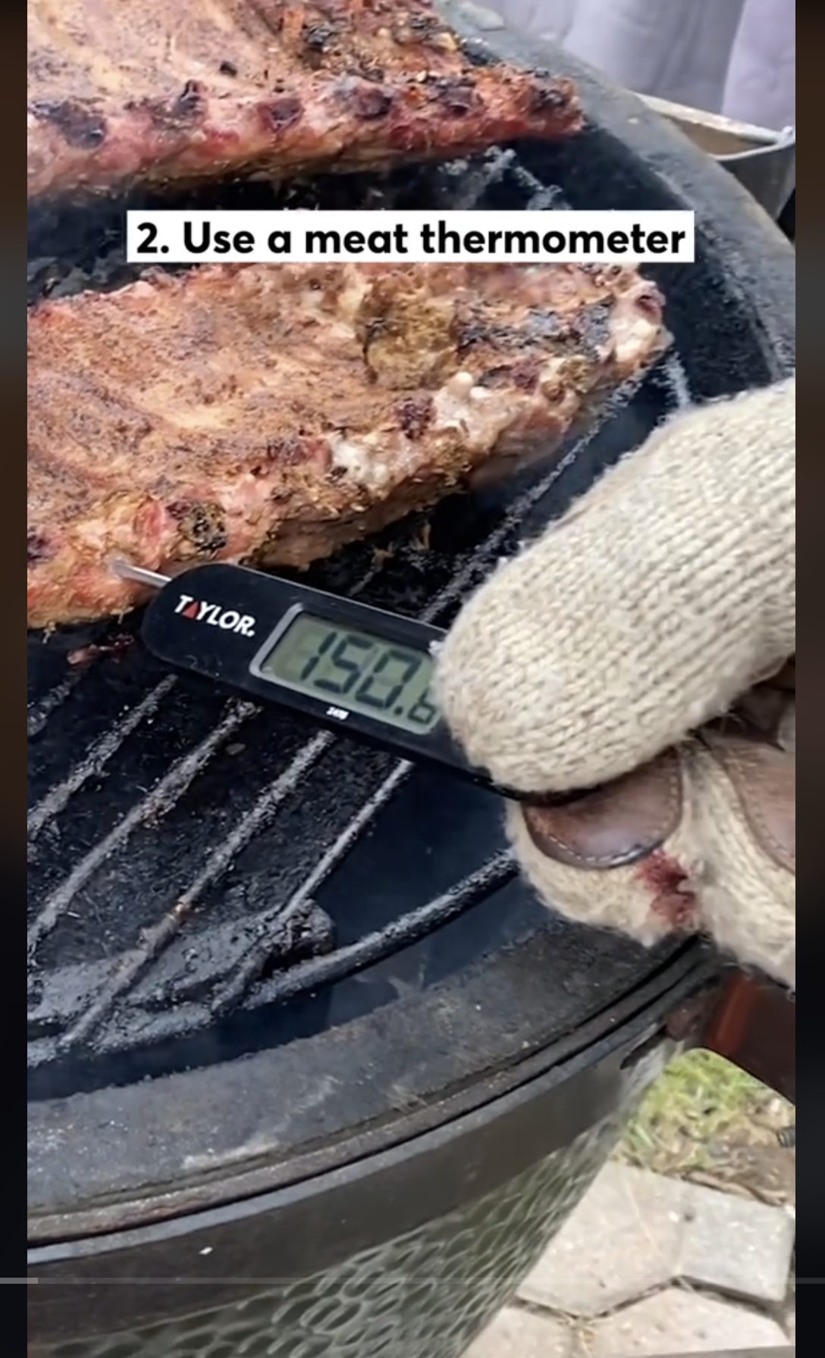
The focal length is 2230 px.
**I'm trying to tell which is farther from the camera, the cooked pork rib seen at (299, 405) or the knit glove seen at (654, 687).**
the cooked pork rib

